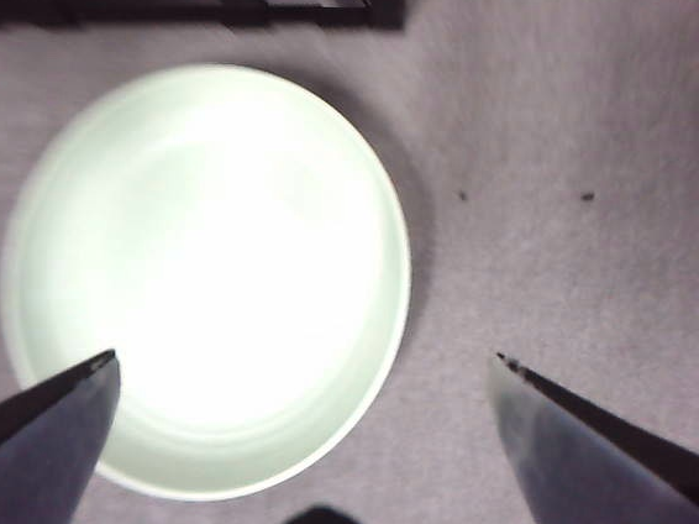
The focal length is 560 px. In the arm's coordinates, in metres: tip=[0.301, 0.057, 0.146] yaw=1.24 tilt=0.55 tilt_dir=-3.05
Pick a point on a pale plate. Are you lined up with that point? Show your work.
Pale plate: pixel (209, 228)
Going straight down, the gripper lands at: (376, 348)
Offset right in the image ≈ -0.087 m
Offset up in the image ≈ 0.059 m
Image right, in the arm's axes = (cos(yaw), sin(yaw)) = (cos(1.24), sin(1.24)) = (0.325, 0.946)
Image up, in the arm's axes = (-sin(yaw), cos(yaw)) = (-0.946, 0.325)
Move = offset right × image right + offset up × image up = -0.087 × (0.325, 0.946) + 0.059 × (-0.946, 0.325) = (-0.084, -0.063) m
Goal = tip + move = (0.301, 0.057) + (-0.084, -0.063) = (0.217, -0.006) m
Distance to move = √((-0.084)² + (-0.063)²) = 0.105 m
Lined up (within 0.02 m)? 0.105 ≥ 0.02, so no
